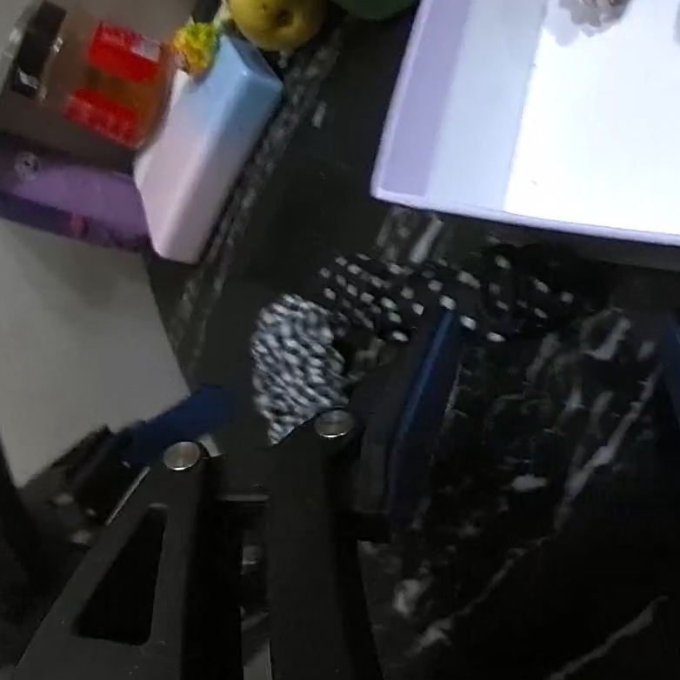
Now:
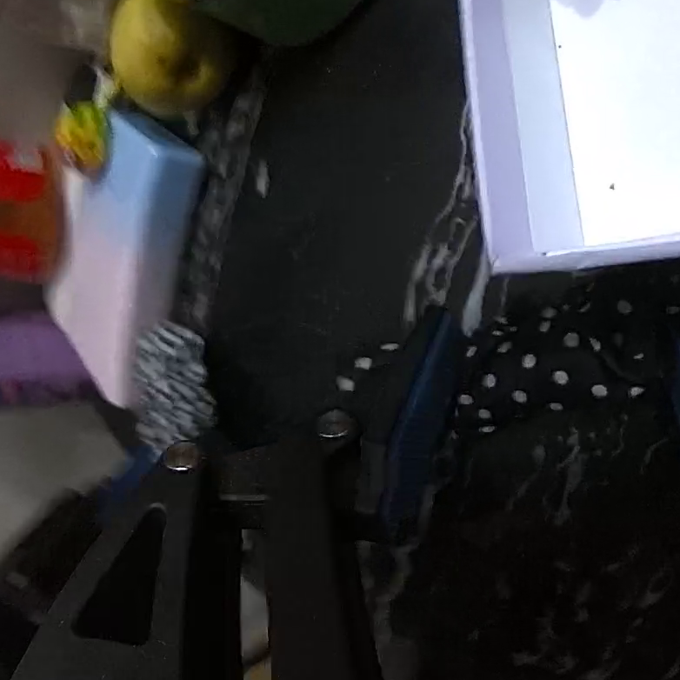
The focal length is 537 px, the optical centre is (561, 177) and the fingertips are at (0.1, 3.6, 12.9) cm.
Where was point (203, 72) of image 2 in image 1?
[295, 23]
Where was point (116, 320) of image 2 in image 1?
[180, 192]
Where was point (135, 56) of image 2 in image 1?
out of view
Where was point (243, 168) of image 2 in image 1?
[309, 103]
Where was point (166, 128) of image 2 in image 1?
[262, 56]
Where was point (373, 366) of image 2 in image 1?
[346, 266]
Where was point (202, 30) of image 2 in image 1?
out of view
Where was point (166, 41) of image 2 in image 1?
out of view
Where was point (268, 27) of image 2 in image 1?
[348, 1]
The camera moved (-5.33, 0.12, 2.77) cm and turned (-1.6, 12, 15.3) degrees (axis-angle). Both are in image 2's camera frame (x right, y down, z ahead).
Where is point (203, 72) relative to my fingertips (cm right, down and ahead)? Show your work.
Match in image 1: (295, 23)
Lens distortion: too large to triangulate
Estimated depth: about 16.4 cm
Right of the camera: about -13.3 cm
Down from the camera: about -3.9 cm
From the fingertips = (right, down, depth) - fingertips = (-13.3, -3.9, 16.4) - (0.1, 3.6, 12.9) = (-13.4, -7.5, 3.5) cm
Between the fingers? no
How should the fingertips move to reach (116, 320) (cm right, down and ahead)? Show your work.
Match in image 1: (180, 192)
Lens distortion: too large to triangulate
Estimated depth: about 15.7 cm
Right of the camera: about -18.1 cm
Down from the camera: about 5.8 cm
From the fingertips = (right, down, depth) - fingertips = (-18.1, 5.8, 15.7) - (0.1, 3.6, 12.9) = (-18.2, 2.2, 2.8) cm
Between the fingers? no
